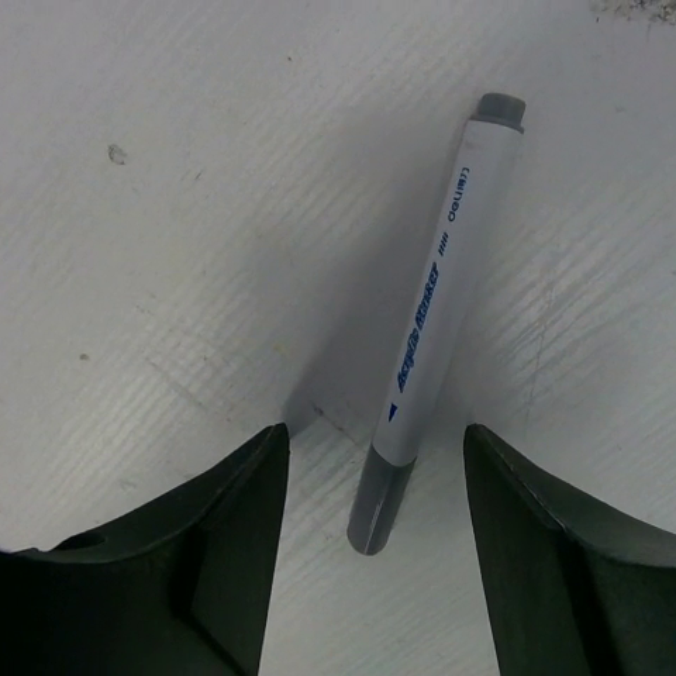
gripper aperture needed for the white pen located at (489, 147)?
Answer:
13 mm wide.
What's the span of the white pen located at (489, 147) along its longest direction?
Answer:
Around 123 mm long.
